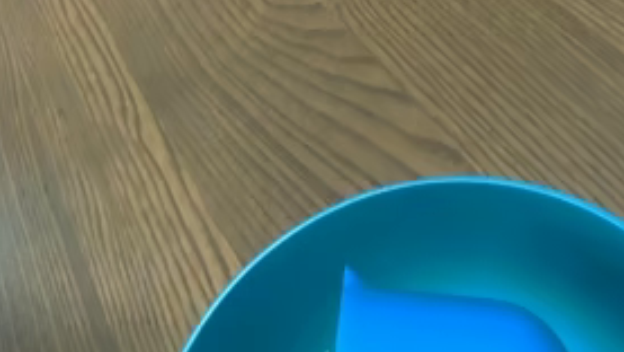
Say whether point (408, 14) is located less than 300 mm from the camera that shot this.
no

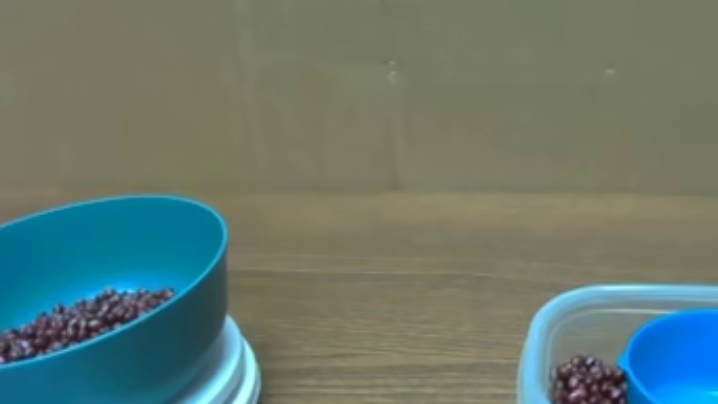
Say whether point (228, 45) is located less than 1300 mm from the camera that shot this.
yes

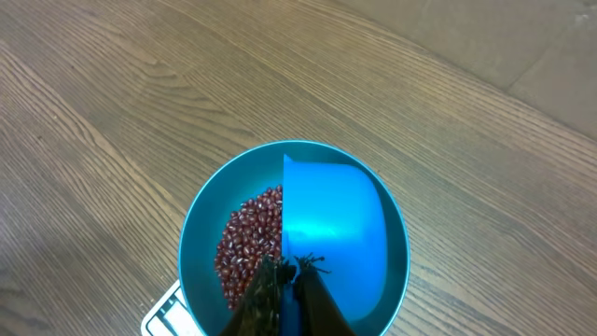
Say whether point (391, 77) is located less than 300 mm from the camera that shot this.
no

